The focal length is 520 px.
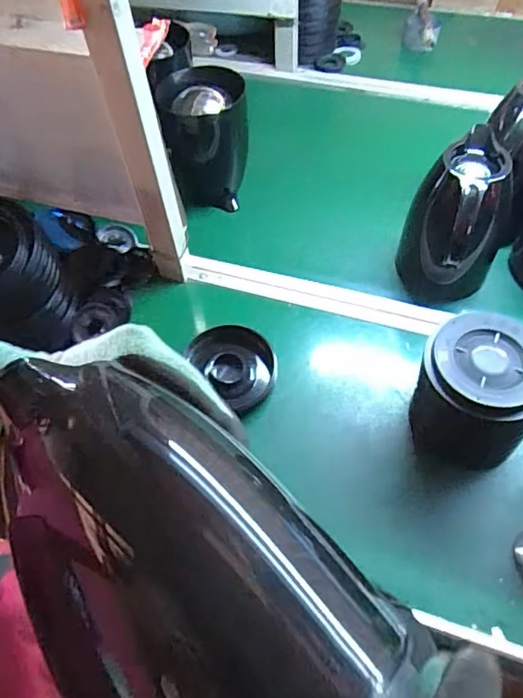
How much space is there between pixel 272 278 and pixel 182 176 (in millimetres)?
243

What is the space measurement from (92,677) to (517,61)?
1.29 m

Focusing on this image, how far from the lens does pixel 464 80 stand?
1.11 meters

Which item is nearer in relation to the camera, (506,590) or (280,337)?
(506,590)

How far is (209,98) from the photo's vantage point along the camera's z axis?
2.350 ft

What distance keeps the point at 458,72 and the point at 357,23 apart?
10.13 inches

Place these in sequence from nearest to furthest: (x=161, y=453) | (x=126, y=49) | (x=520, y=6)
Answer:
(x=161, y=453)
(x=126, y=49)
(x=520, y=6)

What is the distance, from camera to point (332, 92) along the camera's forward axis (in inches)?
38.21

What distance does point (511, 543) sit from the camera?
571 mm

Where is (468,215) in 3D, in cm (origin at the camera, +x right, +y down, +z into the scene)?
(24.0, -15.6, 59.2)

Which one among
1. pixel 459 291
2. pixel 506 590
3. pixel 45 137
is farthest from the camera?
pixel 459 291

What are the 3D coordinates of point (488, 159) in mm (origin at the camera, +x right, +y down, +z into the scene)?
(268, -224, 595)

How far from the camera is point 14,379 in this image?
0.24 meters

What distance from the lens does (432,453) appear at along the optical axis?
2.009 ft

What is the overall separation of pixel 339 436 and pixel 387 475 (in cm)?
7.0

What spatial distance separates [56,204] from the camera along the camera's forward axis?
77.5cm

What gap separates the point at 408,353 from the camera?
0.69 meters

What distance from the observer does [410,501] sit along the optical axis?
1.975ft

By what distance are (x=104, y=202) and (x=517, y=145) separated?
56.1 cm

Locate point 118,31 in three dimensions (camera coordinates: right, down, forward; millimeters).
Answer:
(-135, -298, 462)

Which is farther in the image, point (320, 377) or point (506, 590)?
point (320, 377)

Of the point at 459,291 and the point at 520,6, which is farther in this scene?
the point at 520,6

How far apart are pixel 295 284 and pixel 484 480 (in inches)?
13.48
